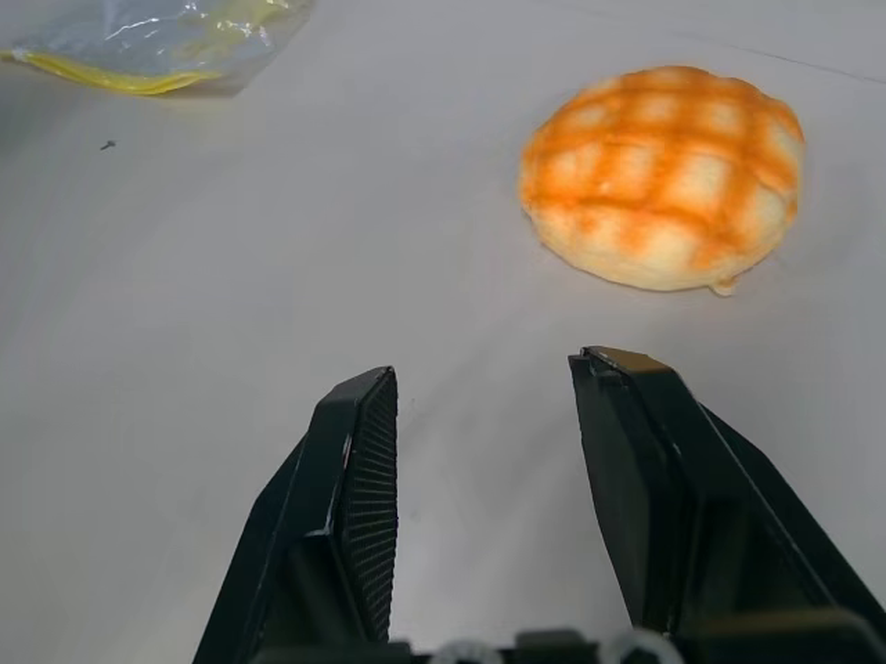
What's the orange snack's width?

Just about 3.7 inches.

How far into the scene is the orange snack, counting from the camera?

That's 6.7 inches.

